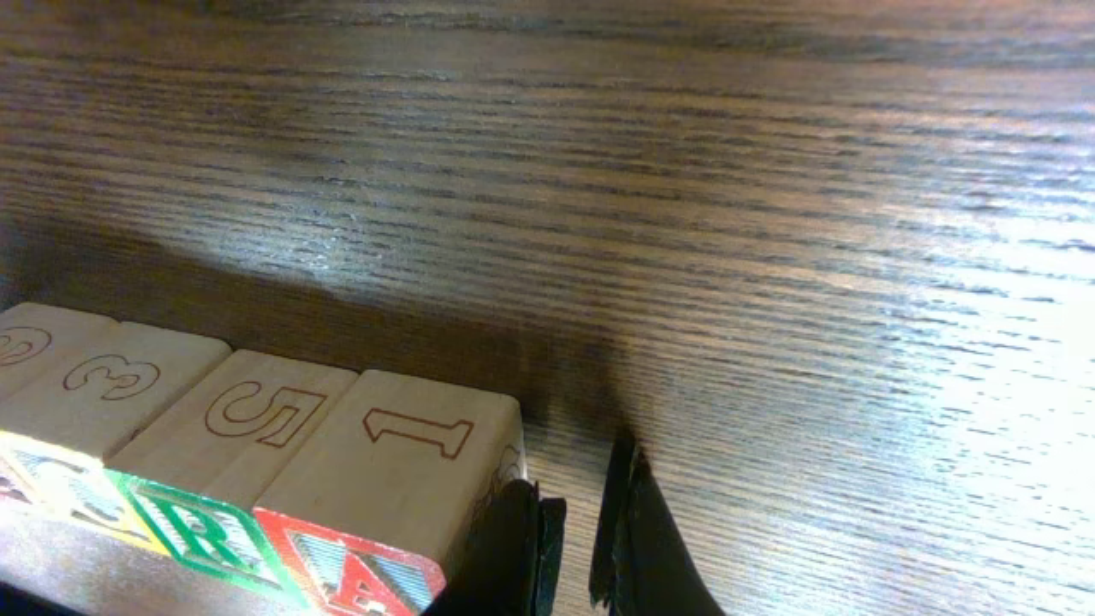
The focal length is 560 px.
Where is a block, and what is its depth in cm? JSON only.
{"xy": [370, 505], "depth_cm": 7.7}
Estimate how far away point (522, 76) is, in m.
0.062
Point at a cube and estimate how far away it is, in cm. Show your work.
Location: (93, 401)
Edge pixels: (69, 521), (131, 323)
Apparent span = sqrt((131 - 69)^2 + (521 - 323)^2) = 207 px
Real span: about 3.9 cm
Distance = focal length * real span / apparent span = 560 * 3.9 / 207 = 10.6 cm
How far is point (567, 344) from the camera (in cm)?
8.2
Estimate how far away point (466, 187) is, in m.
0.072
